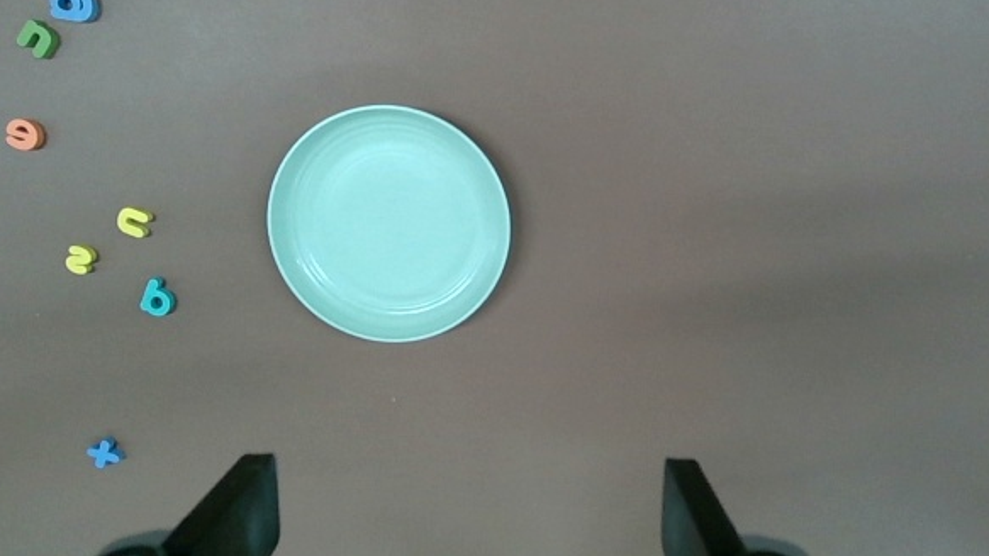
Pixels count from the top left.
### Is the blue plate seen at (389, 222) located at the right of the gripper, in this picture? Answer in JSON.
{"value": false}

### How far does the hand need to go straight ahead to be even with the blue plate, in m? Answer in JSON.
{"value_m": 0.399}

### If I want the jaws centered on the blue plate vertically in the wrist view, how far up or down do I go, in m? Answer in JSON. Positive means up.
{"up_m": 0.024}

